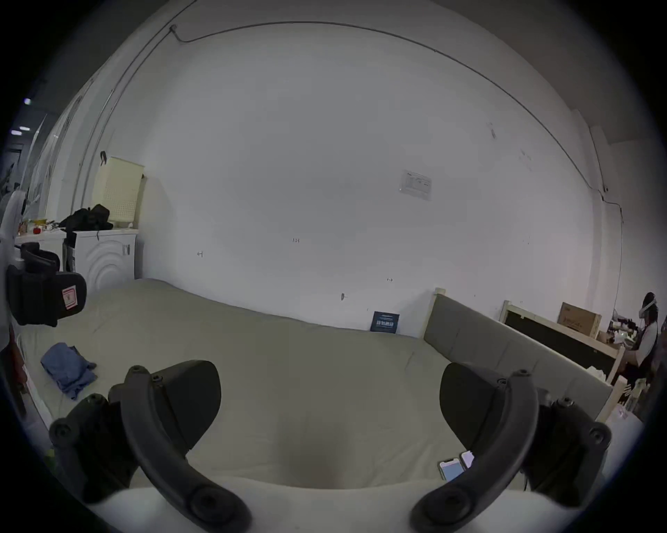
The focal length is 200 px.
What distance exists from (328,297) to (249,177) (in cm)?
89.4

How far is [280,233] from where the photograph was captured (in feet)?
3.69

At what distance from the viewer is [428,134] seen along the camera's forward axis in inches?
43.05

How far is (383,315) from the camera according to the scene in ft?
4.00

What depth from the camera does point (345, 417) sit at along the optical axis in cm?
46.3

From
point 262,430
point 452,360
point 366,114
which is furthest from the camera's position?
point 366,114

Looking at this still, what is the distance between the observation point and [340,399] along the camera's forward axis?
53.9cm

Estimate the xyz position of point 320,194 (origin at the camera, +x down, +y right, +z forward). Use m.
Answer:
(-0.431, -0.079, 1.114)

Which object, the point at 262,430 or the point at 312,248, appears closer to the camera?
the point at 262,430

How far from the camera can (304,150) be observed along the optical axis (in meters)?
1.07

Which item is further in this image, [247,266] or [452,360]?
[247,266]

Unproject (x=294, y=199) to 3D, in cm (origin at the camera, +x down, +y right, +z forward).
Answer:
(-40.2, -23.1, 110.7)

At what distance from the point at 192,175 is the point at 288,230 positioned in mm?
823

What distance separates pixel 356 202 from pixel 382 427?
1099 mm

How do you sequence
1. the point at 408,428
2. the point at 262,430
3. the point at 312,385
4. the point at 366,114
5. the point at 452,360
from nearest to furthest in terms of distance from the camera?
the point at 262,430
the point at 408,428
the point at 312,385
the point at 452,360
the point at 366,114

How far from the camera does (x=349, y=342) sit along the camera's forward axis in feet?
3.16

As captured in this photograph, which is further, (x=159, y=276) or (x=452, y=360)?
(x=159, y=276)

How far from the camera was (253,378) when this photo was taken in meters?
0.55

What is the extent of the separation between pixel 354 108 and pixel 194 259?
1.48 m

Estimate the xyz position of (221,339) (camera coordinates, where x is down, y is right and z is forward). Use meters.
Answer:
(0.305, -0.473, 0.713)

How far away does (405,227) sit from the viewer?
3.822ft

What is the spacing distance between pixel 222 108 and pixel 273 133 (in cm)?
53.1

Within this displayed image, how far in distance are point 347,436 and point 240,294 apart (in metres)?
1.02
